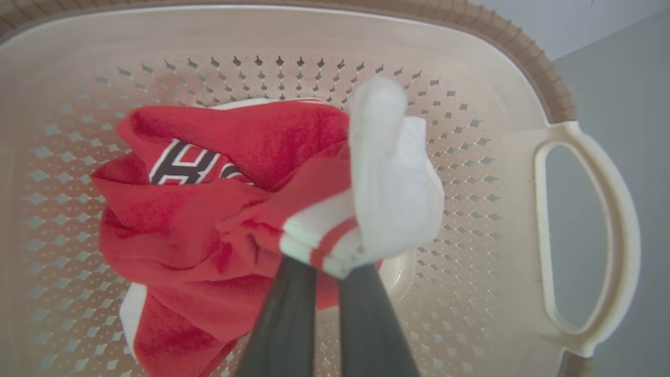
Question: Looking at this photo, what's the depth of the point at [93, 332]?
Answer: The point at [93, 332] appears at a camera distance of 15.4cm.

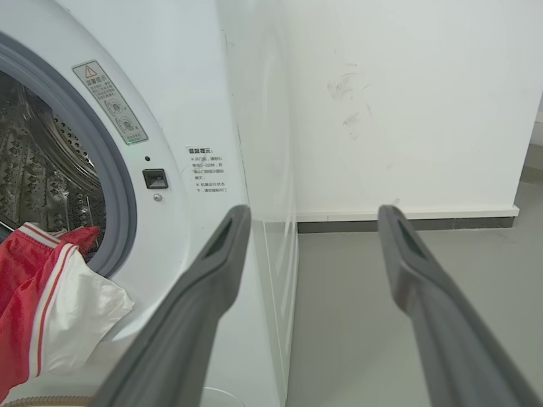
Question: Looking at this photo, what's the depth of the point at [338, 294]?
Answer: The point at [338, 294] appears at a camera distance of 82.4cm.

